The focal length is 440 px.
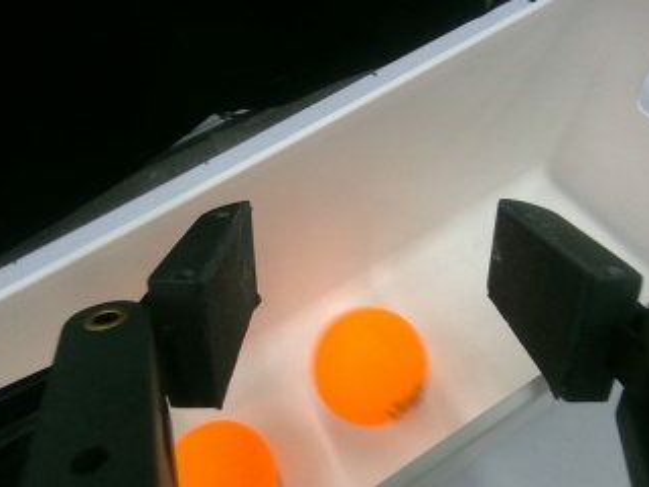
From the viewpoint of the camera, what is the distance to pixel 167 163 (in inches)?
49.62

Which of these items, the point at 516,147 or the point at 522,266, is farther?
the point at 516,147

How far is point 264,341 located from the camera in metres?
0.200

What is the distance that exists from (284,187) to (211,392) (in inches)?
3.27

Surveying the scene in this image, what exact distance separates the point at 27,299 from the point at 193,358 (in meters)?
0.085

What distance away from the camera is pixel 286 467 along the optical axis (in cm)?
17.8

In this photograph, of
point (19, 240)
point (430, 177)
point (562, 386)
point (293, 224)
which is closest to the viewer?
point (562, 386)

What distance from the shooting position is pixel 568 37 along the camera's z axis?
0.526 feet

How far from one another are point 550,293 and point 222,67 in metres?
1.197

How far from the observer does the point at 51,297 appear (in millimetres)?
135

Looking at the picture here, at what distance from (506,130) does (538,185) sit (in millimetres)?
49

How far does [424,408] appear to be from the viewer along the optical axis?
6.94 inches

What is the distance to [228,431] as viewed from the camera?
16.4 centimetres

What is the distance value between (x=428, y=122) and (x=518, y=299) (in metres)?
0.087

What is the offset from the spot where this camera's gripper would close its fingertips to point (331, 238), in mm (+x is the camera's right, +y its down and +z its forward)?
(-10, -8, 65)

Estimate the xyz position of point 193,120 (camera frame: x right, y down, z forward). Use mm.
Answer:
(-352, -332, 1205)

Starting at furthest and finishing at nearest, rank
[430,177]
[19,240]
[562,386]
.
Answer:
[19,240], [430,177], [562,386]

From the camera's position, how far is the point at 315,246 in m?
0.175

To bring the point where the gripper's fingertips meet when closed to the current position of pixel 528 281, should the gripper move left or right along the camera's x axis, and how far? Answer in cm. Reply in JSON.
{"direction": "right", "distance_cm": 2.8}

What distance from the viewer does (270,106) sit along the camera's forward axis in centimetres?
128.8

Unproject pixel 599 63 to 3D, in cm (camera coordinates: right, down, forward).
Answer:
(10.8, -7.1, 16.8)

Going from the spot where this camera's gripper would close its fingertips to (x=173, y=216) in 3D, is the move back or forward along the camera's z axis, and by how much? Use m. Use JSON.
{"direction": "forward", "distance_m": 0.023}

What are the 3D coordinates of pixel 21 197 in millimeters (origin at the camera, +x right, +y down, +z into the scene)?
(-750, -113, 1116)

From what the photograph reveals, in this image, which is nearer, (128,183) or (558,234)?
(558,234)

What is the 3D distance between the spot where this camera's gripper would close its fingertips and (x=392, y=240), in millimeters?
89

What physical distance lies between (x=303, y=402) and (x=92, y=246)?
0.355 feet

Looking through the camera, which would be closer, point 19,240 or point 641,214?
point 641,214
